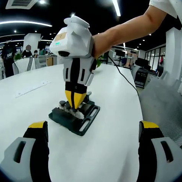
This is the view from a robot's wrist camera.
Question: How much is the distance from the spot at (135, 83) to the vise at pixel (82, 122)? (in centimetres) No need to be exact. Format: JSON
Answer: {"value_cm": 306}

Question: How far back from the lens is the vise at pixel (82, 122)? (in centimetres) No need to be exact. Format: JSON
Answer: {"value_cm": 23}

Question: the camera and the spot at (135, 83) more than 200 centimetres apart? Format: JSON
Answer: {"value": true}

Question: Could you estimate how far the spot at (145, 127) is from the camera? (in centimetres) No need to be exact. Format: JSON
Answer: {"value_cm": 8}

